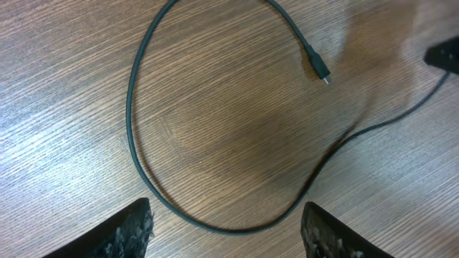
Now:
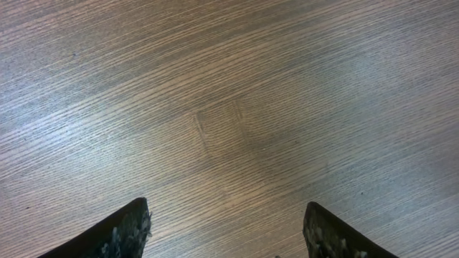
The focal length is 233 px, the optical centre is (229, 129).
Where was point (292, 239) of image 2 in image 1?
[243, 248]
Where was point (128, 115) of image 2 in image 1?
[48, 145]
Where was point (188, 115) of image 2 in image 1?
[114, 138]
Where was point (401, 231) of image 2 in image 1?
[351, 223]
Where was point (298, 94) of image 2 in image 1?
[228, 103]
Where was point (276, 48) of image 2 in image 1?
[198, 59]
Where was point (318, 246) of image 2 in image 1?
on the gripper
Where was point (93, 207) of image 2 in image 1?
[19, 248]
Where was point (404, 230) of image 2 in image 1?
[354, 222]
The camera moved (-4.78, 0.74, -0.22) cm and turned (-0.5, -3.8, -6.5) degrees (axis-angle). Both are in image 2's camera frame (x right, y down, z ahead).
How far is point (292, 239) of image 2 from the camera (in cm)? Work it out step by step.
Same point in image 1: (243, 248)
Lens distortion: small
Corrected for the turn = (243, 248) rotated by (0.5, 3.8, 6.5) degrees = (245, 248)
Shift in x = 245 − 292 = -47 px
Pixels from centre = 245 − 229 = 16 px
Depth = (focal length × move right − pixels from centre × move ahead) / shift = (233 × (-4.78) − 16 × (-0.22)) / (-47) = (-1113.74 − (-3.52)) / (-47) = -1110.22 / (-47) = 23.6 cm
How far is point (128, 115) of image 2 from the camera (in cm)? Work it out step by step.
Same point in image 1: (48, 145)
Lens distortion: small
Corrected for the turn = (48, 145) rotated by (0.5, 3.8, 6.5) degrees = (71, 123)
Shift in x = 71 − 128 = -57 px
Pixels from centre = 71 − 229 = -158 px
Depth = (focal length × move right − pixels from centre × move ahead) / shift = (233 × (-4.78) − (-158) × (-0.22)) / (-57) = (-1113.74 − 34.76) / (-57) = -1148.5 / (-57) = 20.1 cm
